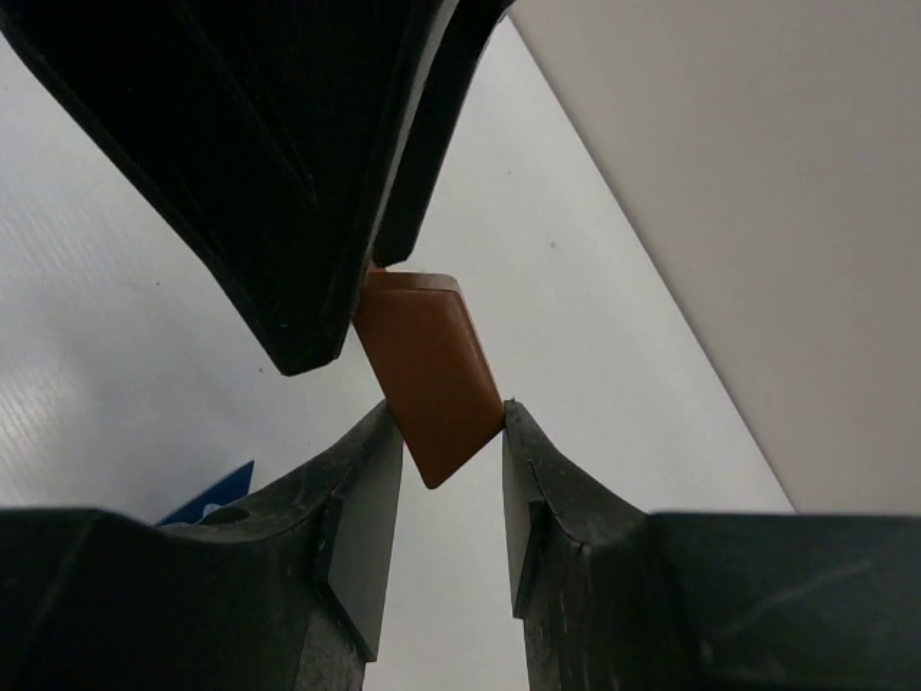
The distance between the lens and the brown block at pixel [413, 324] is 5.0 in.
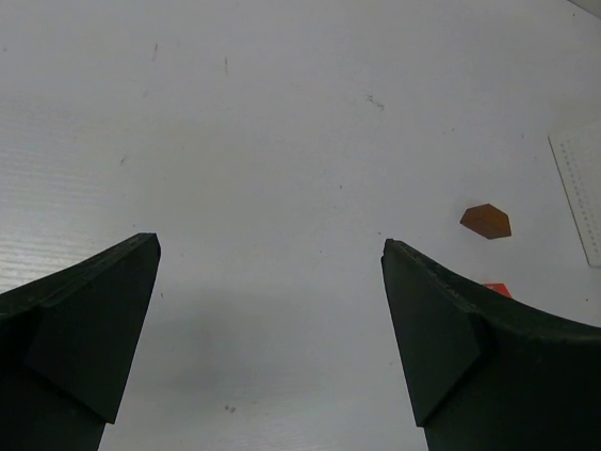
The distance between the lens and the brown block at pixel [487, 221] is 18.4 in.
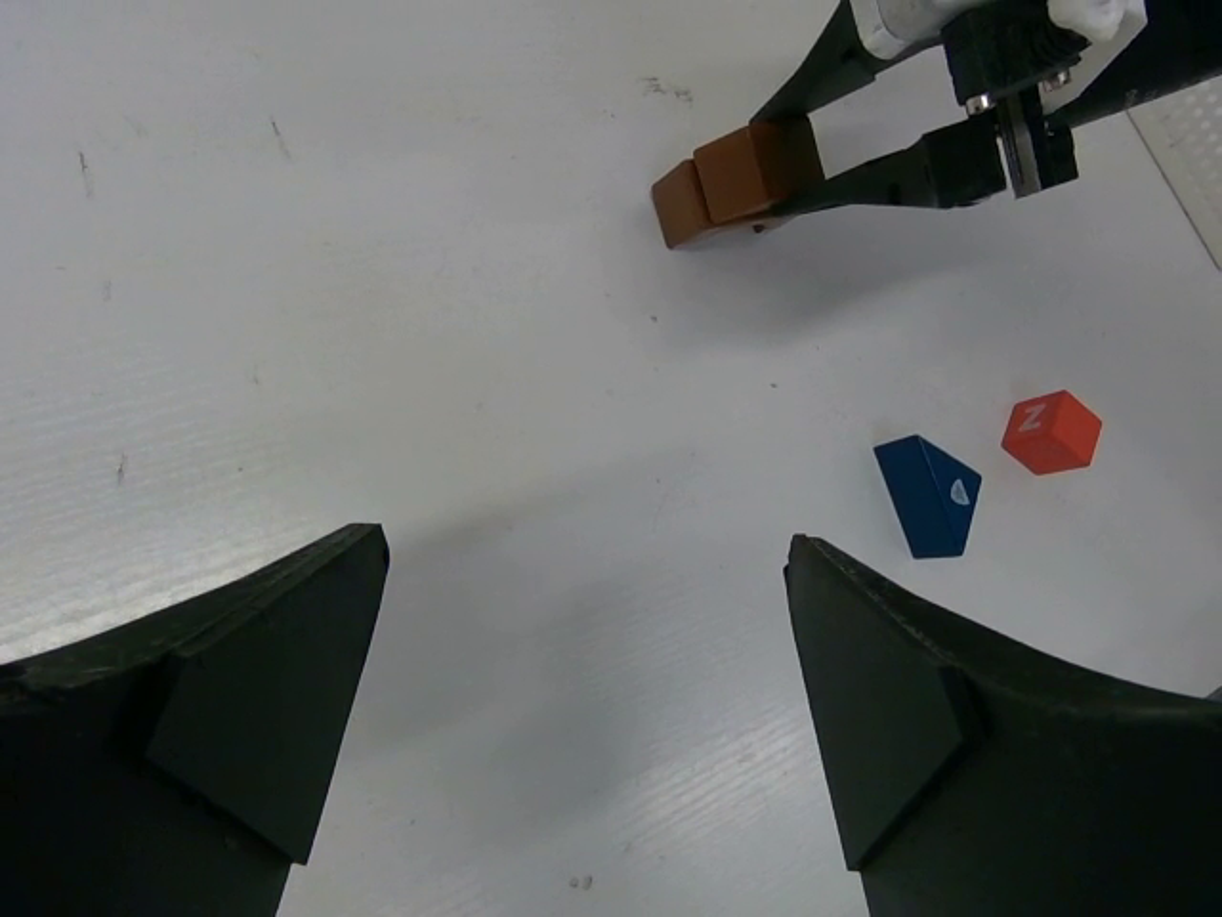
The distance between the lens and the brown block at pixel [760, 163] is 11.3 in.
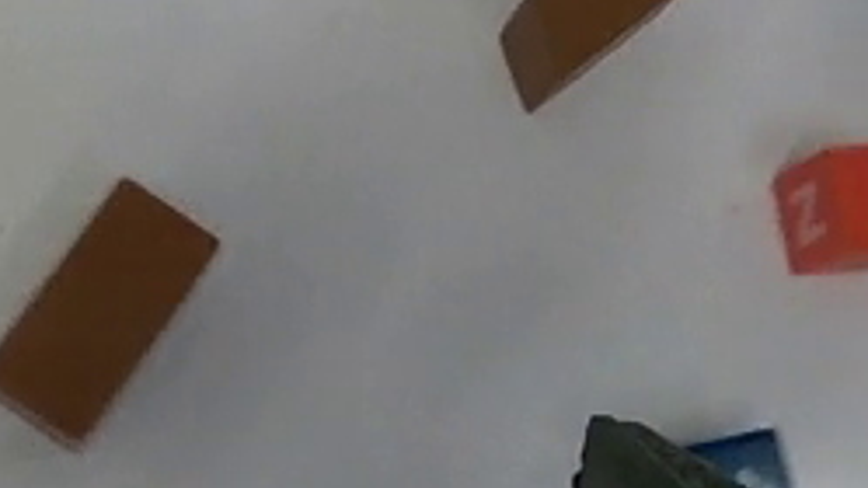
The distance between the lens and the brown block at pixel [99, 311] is 12.7 in.
